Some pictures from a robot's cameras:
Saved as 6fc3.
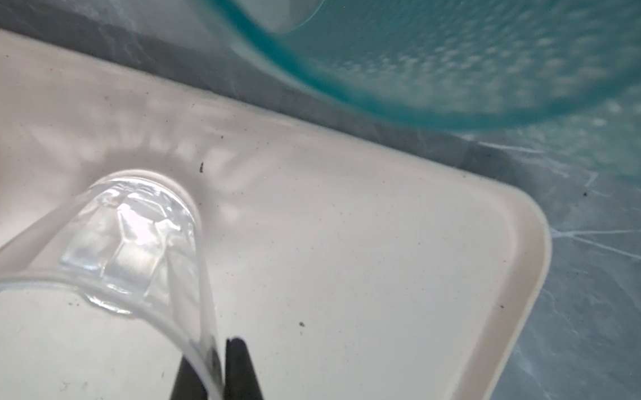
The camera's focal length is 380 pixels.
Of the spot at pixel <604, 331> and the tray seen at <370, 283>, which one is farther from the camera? spot at pixel <604, 331>
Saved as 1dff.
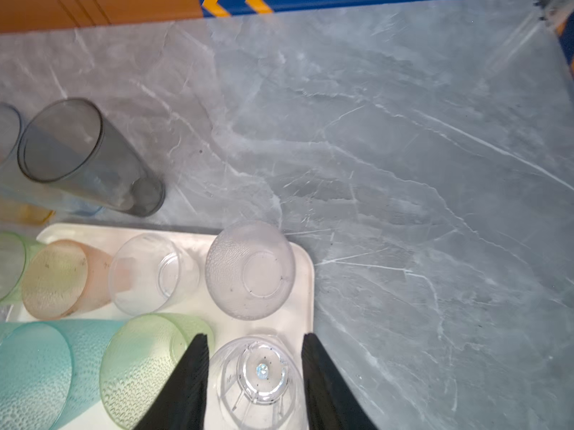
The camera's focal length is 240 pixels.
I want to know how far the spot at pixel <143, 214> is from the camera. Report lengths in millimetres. 308
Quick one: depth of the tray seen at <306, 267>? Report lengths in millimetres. 290
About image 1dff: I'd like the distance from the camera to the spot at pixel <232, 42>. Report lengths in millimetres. 404
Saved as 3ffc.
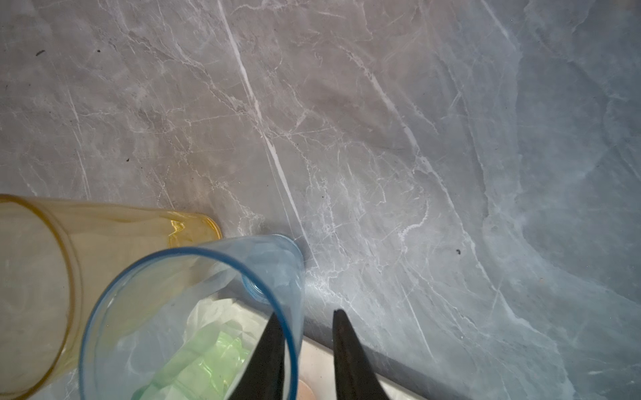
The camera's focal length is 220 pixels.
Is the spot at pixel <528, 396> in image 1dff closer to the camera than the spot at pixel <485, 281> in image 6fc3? no
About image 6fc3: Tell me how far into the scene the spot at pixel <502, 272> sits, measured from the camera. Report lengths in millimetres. 208
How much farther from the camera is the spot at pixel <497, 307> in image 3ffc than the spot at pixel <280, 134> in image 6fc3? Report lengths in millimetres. 46
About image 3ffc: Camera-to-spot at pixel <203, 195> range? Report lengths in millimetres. 235
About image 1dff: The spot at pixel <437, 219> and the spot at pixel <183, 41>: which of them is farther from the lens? spot at pixel <183, 41>
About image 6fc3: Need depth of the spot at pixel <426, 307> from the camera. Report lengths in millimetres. 204
